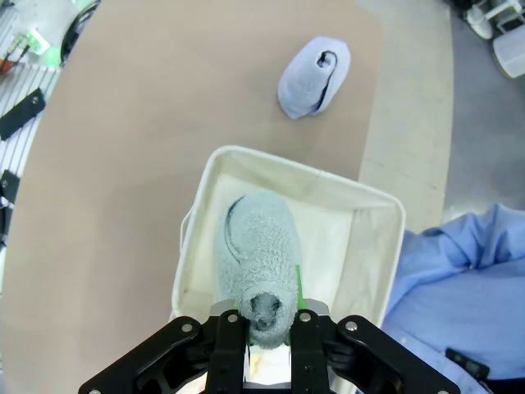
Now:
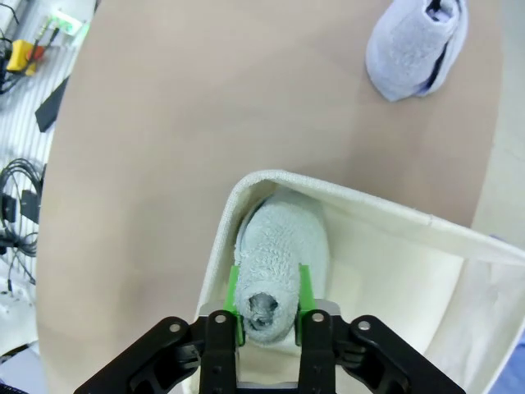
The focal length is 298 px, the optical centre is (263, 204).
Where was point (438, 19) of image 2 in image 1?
[322, 66]
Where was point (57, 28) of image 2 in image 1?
[28, 46]
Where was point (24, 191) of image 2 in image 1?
out of view
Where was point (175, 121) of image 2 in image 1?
[144, 129]
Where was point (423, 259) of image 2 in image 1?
[322, 222]
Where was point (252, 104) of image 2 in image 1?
[200, 120]
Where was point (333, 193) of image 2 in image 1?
[265, 157]
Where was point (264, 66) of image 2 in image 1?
[209, 94]
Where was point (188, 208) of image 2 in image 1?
[152, 193]
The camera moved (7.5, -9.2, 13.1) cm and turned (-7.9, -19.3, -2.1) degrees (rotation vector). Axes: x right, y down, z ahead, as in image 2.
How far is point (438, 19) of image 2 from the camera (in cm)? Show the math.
In image 1: (322, 66)
Lens distortion: too large to triangulate
Depth ≈ 12.3 cm
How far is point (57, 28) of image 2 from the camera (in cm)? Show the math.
In image 1: (28, 46)
Lens distortion: too large to triangulate
Depth ≈ 45.5 cm
